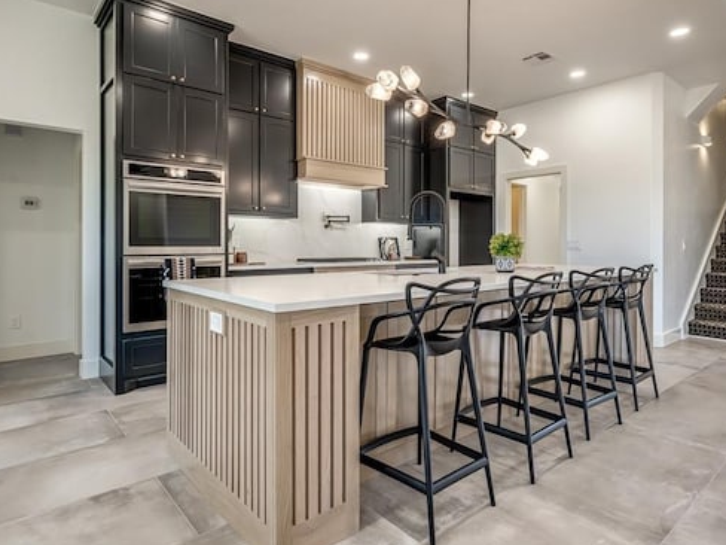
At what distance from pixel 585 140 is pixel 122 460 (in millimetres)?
5704

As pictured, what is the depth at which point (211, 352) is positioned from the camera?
2.10m

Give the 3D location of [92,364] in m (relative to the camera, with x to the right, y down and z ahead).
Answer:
(-2.30, 0.78, 4.13)

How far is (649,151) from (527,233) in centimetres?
335

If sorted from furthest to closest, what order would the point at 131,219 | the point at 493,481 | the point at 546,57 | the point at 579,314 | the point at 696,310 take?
the point at 696,310 > the point at 546,57 > the point at 131,219 > the point at 579,314 > the point at 493,481

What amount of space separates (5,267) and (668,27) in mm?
6518

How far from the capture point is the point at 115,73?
3593mm

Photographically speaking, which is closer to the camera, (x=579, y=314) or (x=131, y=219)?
(x=579, y=314)

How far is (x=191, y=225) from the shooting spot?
3933mm

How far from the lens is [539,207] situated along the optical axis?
8.33 m

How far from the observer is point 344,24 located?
13.2 feet

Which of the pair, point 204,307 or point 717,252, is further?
point 717,252

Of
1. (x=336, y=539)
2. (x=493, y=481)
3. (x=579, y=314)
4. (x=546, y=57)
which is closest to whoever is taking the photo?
(x=336, y=539)

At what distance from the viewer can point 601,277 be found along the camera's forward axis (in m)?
3.03

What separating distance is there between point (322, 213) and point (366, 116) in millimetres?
1248

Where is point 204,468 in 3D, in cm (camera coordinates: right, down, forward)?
(-71, 89, 218)

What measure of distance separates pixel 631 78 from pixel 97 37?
18.1 ft

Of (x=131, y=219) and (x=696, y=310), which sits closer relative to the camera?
(x=131, y=219)

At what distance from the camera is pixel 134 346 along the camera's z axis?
3709 millimetres

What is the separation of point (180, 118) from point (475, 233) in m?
4.31

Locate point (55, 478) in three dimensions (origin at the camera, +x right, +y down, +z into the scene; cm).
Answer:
(-150, 100, 239)

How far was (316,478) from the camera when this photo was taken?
1.77 meters

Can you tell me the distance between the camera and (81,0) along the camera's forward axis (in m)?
3.73
